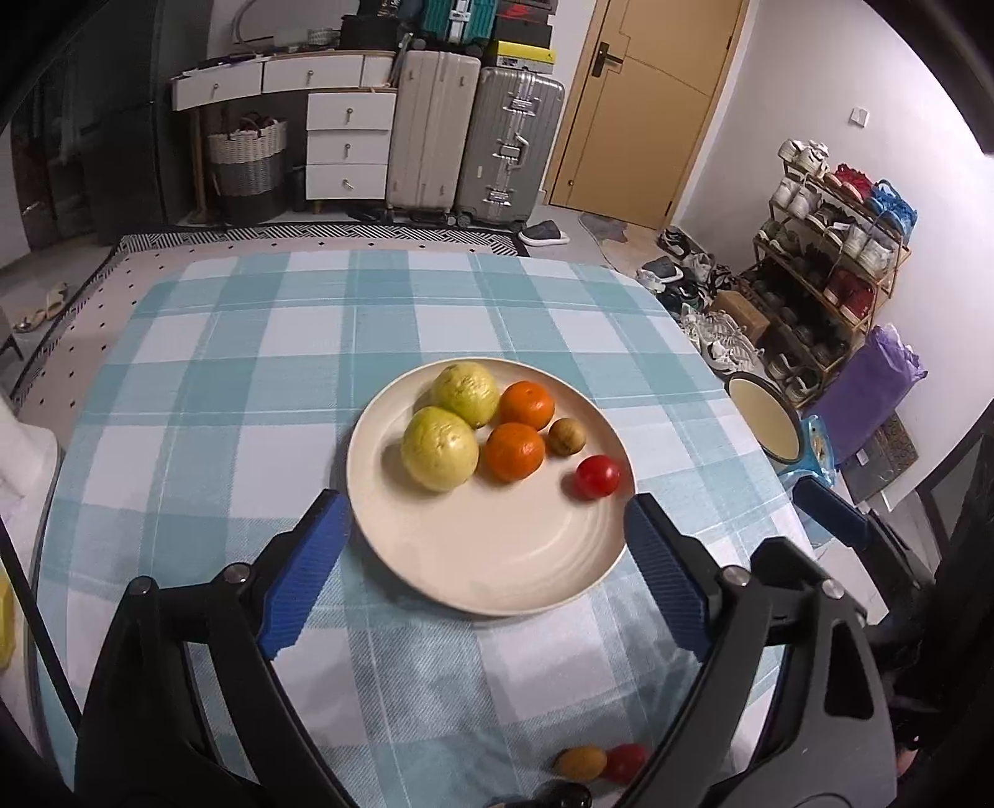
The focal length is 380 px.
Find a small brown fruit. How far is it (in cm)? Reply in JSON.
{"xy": [567, 436], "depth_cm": 26.8}
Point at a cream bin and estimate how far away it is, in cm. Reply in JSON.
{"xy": [766, 419], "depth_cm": 68.3}
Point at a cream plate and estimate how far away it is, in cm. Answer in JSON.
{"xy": [497, 560], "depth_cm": 22.0}
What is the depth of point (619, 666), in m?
0.18
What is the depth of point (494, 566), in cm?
21.7
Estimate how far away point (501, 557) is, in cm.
22.2
